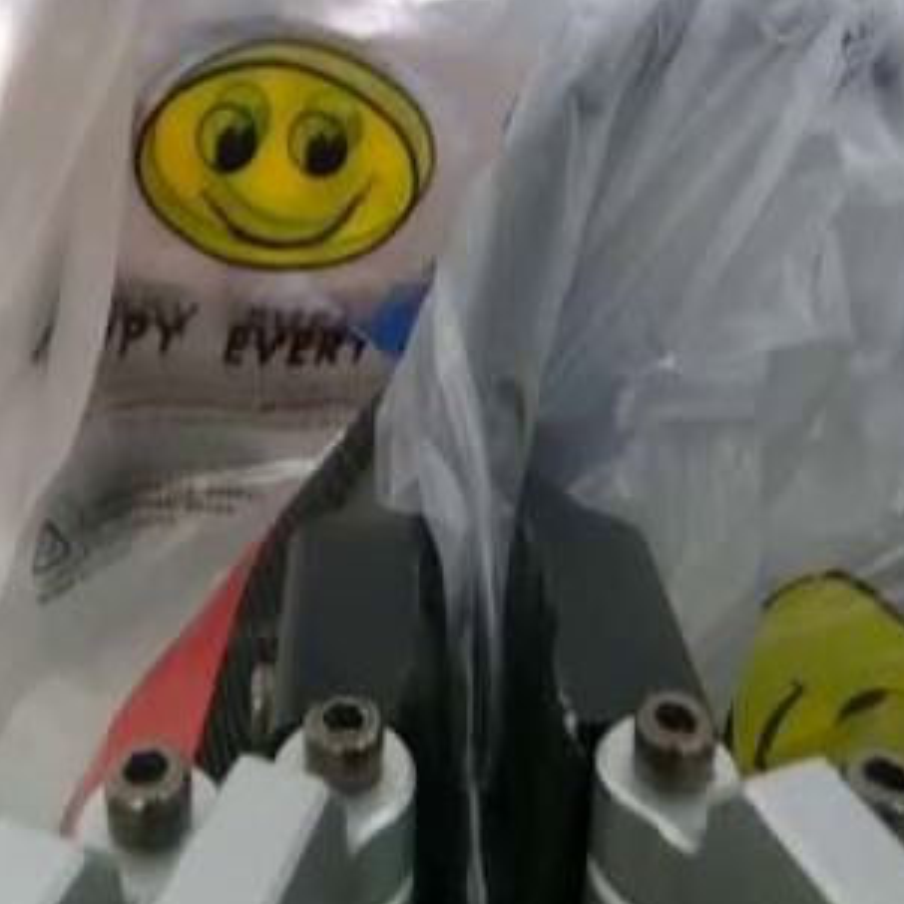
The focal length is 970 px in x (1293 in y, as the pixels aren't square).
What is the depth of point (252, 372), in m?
0.41
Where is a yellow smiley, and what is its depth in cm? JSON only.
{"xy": [288, 157], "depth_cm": 37.4}
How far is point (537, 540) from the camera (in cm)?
11.8
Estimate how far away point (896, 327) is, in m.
0.17
